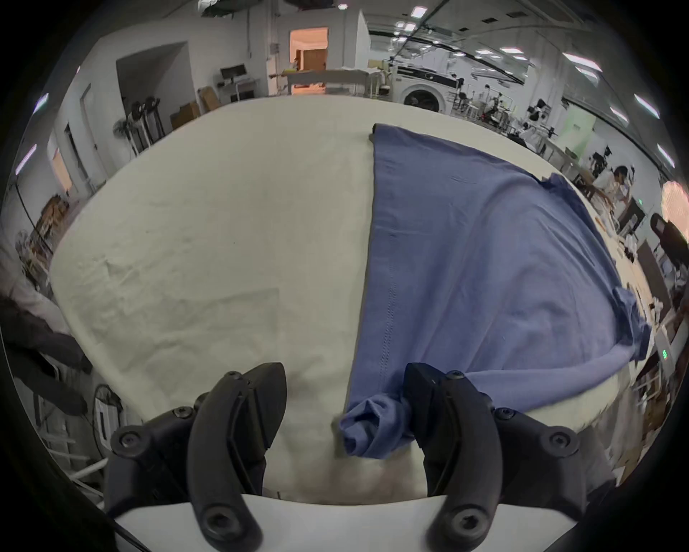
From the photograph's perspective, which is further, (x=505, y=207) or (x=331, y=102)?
(x=331, y=102)

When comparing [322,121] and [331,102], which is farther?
[331,102]

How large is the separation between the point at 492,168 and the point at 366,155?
0.24 m

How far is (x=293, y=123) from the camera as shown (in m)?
0.36

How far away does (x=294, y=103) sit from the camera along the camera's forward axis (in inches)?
21.55

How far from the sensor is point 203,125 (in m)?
0.46

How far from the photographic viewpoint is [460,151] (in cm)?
29.0

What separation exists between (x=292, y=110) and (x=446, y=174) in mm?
508

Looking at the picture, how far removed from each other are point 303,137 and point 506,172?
0.39 meters

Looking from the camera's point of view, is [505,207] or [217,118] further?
[217,118]

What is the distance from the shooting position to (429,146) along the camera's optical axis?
11.34 inches

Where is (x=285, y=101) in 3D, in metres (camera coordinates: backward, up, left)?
(-0.603, 0.715, 0.243)

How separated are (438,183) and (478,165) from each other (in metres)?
0.14

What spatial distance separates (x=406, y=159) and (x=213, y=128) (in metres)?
0.57

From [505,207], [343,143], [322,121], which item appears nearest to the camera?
[505,207]

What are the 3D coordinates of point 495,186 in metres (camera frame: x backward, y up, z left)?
(-0.223, 0.130, -0.218)

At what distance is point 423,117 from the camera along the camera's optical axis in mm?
512

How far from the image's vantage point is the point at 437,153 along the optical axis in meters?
0.28

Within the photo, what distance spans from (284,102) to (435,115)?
60.2 cm

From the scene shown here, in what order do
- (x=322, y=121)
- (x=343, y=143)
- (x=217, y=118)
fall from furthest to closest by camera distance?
1. (x=217, y=118)
2. (x=322, y=121)
3. (x=343, y=143)

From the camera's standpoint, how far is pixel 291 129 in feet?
1.10

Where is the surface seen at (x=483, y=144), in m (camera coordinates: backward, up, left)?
(-0.413, 0.381, -0.399)

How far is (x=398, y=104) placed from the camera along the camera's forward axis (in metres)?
0.64
